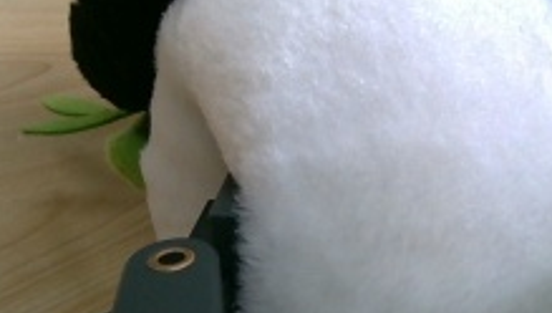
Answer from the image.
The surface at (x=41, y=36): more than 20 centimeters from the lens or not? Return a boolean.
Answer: True
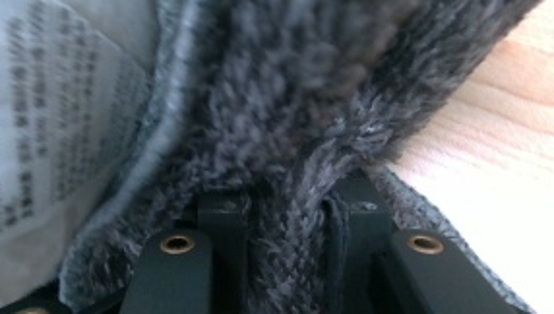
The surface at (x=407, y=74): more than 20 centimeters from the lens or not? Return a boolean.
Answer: False
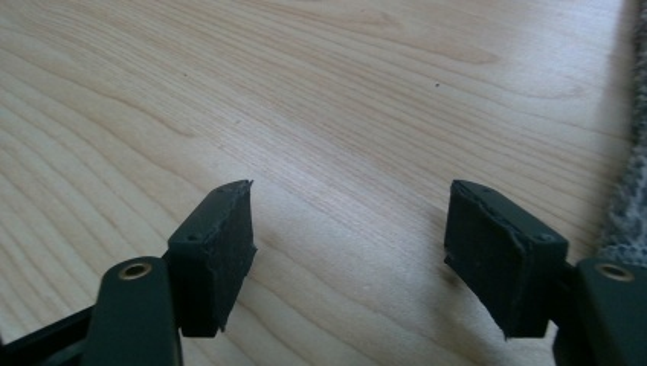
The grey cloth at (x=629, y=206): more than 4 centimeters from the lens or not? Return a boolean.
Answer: True
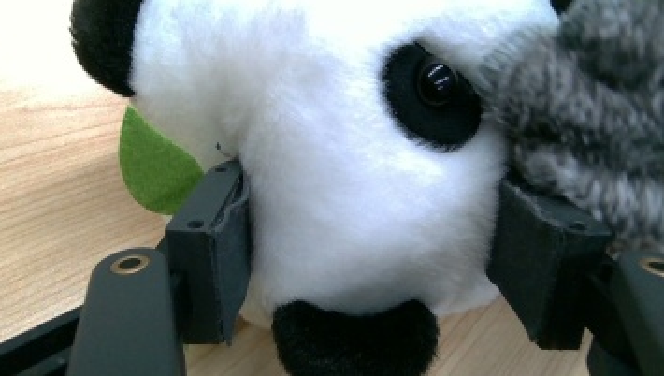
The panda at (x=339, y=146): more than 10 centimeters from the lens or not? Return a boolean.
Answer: False
